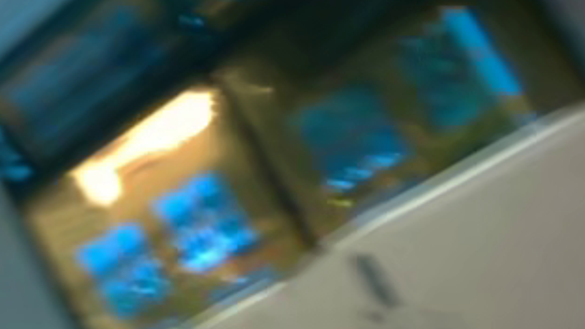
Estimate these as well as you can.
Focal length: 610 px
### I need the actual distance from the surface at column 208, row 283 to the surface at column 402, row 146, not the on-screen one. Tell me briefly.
Estimated: 1.17 meters.

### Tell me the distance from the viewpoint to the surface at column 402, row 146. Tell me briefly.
2.74 meters.

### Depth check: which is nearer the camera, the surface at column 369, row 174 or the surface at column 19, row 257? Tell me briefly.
Should be the surface at column 369, row 174.

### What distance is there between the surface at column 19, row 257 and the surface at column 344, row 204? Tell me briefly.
Estimated: 1.82 meters.

